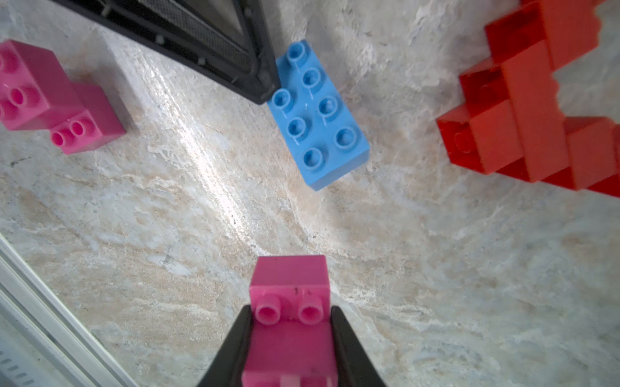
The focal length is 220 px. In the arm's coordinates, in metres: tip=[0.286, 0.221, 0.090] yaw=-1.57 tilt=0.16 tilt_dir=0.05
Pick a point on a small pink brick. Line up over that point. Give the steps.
Small pink brick: pixel (289, 291)
Going straight down, the gripper lands at: (297, 317)
Offset right in the picture ≈ -0.003 m
Offset up in the picture ≈ 0.017 m
Picture right, in the arm's axes = (cos(yaw), sin(yaw)) = (cos(-1.57), sin(-1.57)) = (0.001, -1.000)
Picture up, in the arm's axes = (-sin(yaw), cos(yaw)) = (1.000, 0.001)
Move = offset right * picture right + offset up * picture up = -0.003 * (0.001, -1.000) + 0.017 * (1.000, 0.001) = (0.017, 0.003) m
Target = tip + move = (0.286, 0.221) + (0.017, 0.003) = (0.303, 0.224) m
Distance to move = sqrt(0.017^2 + 0.003^2) = 0.017 m
Lined up before the move (within 0.02 m)? 0.017 < 0.02, so yes
